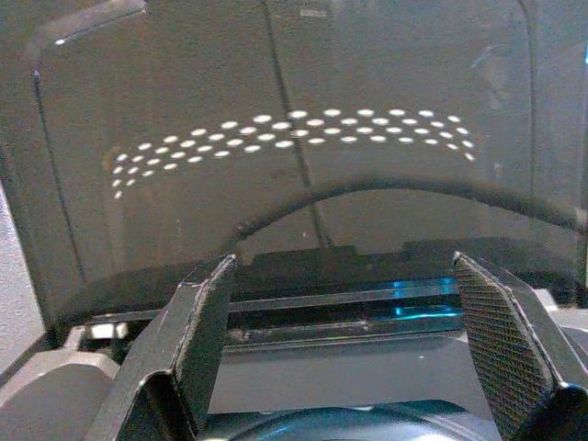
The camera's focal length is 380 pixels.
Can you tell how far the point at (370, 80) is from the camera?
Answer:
23.9 cm from the camera.
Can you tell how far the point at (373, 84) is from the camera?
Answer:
24.0 cm from the camera.
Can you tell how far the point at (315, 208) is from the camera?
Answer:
26.6 cm from the camera.
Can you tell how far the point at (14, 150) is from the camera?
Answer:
26.0 cm from the camera.
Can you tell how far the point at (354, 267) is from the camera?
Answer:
28.0 cm from the camera.
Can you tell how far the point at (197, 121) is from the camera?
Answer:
25.2 cm from the camera.
